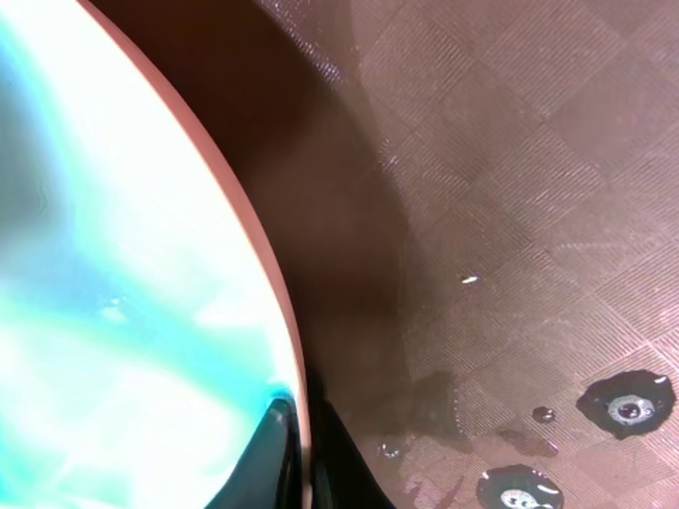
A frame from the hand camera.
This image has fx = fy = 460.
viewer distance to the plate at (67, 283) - 97 millimetres
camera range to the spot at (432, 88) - 67 millimetres
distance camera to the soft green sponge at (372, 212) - Not in the image
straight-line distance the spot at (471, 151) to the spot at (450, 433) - 56 millimetres
